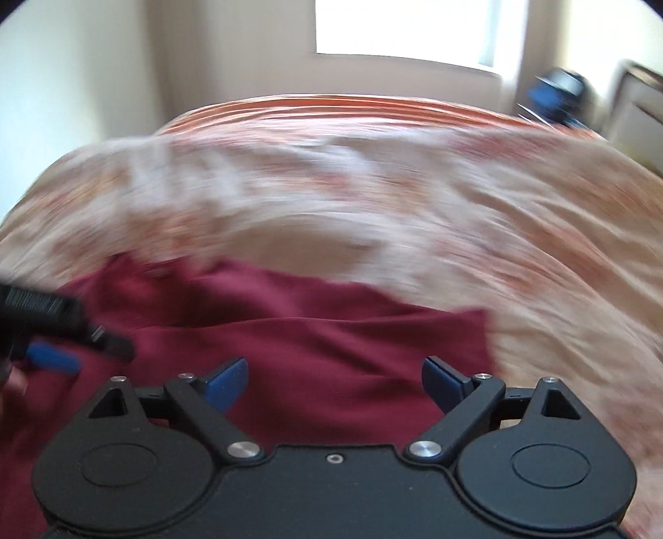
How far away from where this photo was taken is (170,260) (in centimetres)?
31.8

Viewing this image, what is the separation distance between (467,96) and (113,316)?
109.11 inches

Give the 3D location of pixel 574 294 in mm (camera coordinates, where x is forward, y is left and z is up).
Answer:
(274, -271, -10)

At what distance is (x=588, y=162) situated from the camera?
409mm

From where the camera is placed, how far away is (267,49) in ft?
6.047

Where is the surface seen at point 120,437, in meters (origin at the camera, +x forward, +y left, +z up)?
(0.051, 0.049, -0.034)

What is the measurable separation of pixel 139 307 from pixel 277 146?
34.7 cm

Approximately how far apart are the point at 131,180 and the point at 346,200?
36.8cm

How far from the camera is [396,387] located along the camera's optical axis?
20.6cm

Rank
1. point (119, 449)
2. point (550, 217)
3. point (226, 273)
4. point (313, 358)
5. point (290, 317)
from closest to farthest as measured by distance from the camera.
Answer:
point (119, 449) → point (313, 358) → point (290, 317) → point (226, 273) → point (550, 217)

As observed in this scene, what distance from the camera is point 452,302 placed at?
282 millimetres

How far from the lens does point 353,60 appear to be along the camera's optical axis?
1933 mm

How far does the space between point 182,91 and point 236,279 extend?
2.600 meters

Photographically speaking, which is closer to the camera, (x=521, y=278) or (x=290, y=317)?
(x=290, y=317)

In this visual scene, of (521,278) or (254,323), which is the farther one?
(521,278)

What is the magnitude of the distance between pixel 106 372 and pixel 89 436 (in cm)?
21.9

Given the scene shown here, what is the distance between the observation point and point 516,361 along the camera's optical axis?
0.235 metres

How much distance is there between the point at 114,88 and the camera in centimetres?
141.9

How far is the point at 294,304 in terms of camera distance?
0.269 meters

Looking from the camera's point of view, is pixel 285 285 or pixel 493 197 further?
pixel 493 197

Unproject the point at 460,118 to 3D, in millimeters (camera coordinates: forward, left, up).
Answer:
(1014, -486, 655)

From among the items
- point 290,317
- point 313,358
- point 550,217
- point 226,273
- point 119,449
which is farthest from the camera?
point 550,217

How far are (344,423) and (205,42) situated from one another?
2.649 m
